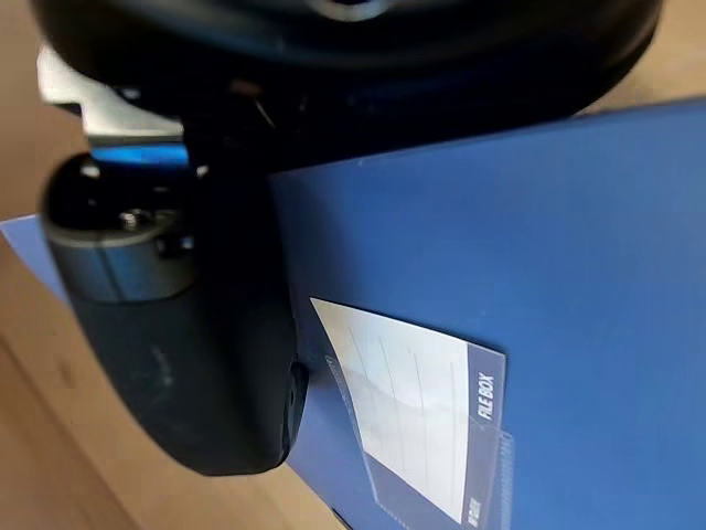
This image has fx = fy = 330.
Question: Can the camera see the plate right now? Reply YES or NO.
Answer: NO

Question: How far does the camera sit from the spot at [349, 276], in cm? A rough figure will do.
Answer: Roughly 7cm

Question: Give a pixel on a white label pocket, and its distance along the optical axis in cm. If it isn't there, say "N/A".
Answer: [420, 420], 8cm

